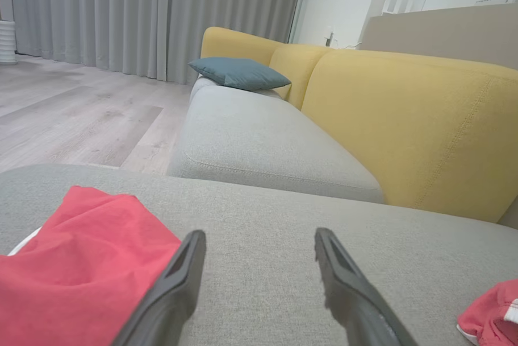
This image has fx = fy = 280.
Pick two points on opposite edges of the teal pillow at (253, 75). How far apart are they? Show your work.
Real size ~ 63.1 cm
Edge pixels: (190, 63), (289, 83)
Apparent size = sqrt((289 - 190)**2 + (83 - 63)**2) = 101 px
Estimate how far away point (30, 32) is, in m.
2.92
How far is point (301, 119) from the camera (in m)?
1.19
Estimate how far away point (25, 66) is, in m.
2.49
